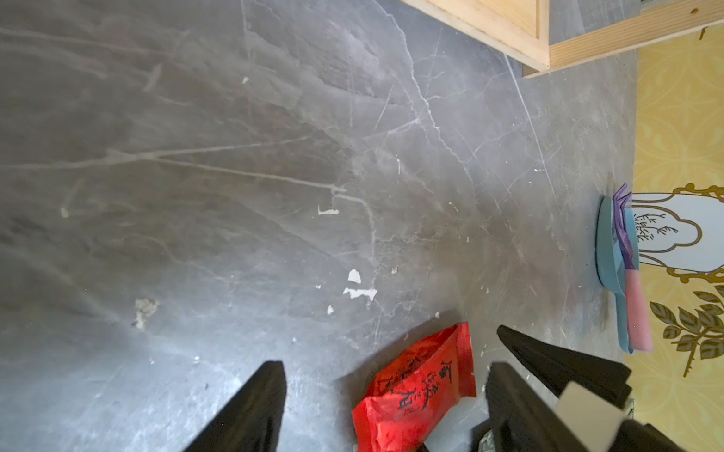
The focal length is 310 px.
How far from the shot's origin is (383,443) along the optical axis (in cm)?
17.8

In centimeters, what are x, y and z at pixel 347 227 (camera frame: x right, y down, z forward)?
(-0.8, 0.0, 17.6)

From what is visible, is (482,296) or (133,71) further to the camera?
(482,296)

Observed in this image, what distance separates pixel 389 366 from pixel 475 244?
11.4 cm

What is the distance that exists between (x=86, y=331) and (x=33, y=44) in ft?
0.29

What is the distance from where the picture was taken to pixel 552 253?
33.6cm

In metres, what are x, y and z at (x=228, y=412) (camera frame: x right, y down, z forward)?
(-0.030, 0.040, 0.076)

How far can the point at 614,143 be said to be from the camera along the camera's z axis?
17.74 inches

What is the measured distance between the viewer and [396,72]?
188 millimetres

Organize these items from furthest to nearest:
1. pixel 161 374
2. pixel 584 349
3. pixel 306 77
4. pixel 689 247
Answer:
pixel 689 247
pixel 584 349
pixel 306 77
pixel 161 374

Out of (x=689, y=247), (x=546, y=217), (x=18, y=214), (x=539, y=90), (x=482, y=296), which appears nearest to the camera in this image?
(x=18, y=214)

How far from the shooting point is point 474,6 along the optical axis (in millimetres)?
192

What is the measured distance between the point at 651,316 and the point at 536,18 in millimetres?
600

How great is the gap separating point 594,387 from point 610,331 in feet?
1.33

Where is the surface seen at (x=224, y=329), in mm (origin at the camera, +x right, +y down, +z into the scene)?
(-60, 42, 143)

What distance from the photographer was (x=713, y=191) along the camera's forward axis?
1.594ft

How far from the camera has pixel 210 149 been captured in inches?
5.23

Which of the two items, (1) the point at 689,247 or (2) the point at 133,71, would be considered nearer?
(2) the point at 133,71

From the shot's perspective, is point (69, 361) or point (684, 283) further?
point (684, 283)

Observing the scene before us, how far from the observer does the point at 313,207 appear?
0.16 m

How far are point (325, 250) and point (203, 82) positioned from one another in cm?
9.1

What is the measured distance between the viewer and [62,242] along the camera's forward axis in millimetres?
110

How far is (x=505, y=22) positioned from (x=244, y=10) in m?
0.18
